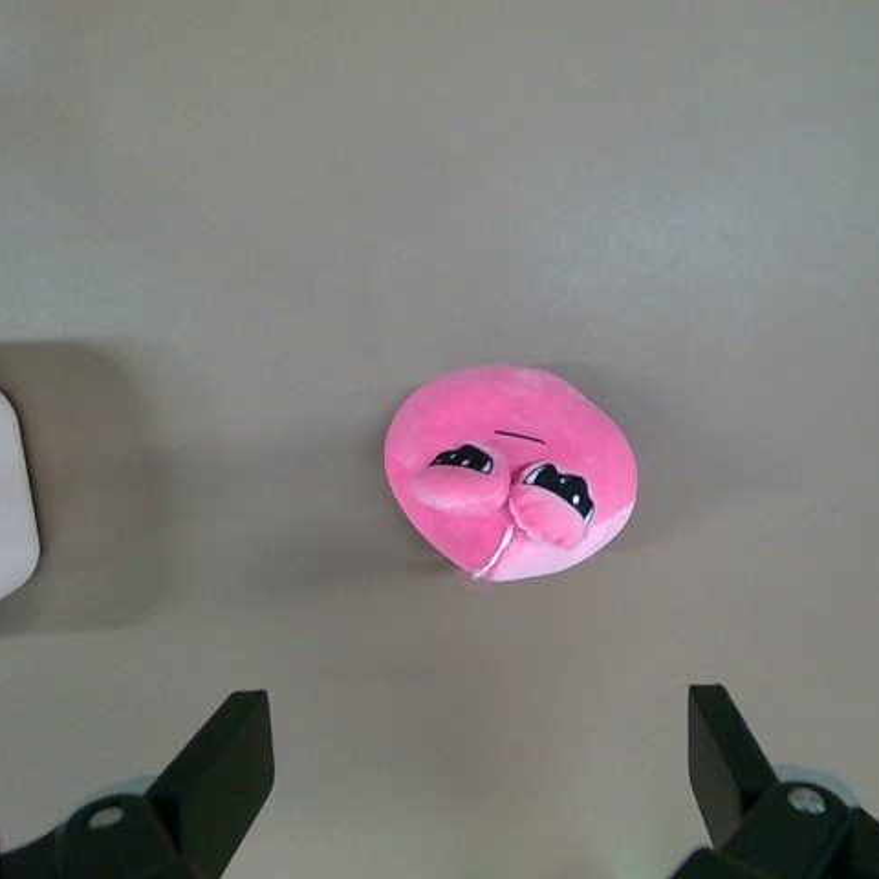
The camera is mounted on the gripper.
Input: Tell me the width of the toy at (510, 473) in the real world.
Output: 17.2 centimeters
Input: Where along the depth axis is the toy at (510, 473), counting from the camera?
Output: 44.7 centimeters
